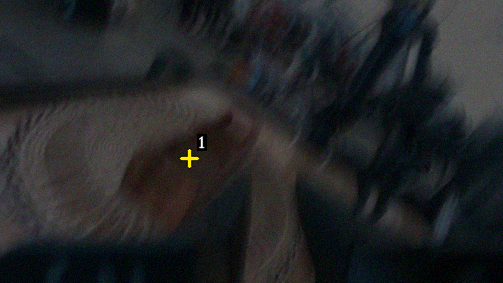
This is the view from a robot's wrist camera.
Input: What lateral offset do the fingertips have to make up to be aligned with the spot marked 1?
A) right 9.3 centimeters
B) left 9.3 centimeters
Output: B
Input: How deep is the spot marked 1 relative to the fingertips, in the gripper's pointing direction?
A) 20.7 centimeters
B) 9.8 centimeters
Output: A
